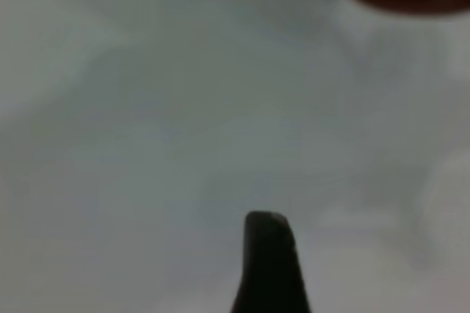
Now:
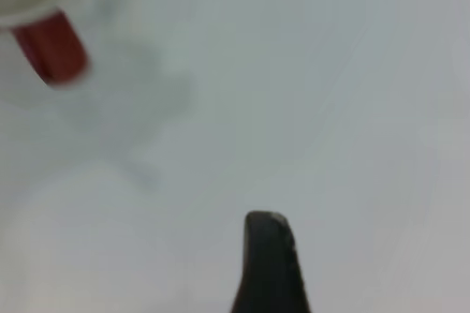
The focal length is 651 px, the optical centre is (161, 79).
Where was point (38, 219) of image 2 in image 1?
out of view
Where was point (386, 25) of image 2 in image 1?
out of view
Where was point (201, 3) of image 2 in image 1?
out of view
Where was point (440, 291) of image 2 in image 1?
out of view
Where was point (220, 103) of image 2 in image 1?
out of view
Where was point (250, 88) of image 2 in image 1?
out of view
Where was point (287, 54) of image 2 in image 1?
out of view
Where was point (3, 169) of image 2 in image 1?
out of view
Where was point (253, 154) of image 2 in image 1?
out of view
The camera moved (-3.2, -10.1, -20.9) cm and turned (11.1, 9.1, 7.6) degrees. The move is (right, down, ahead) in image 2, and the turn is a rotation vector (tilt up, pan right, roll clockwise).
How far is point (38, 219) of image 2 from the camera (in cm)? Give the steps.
Same point in image 1: out of view, so can't triangulate
Depth by eye ~ 34.4 cm
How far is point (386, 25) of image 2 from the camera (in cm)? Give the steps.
Same point in image 1: out of view, so can't triangulate
Depth by eye ~ 40.6 cm
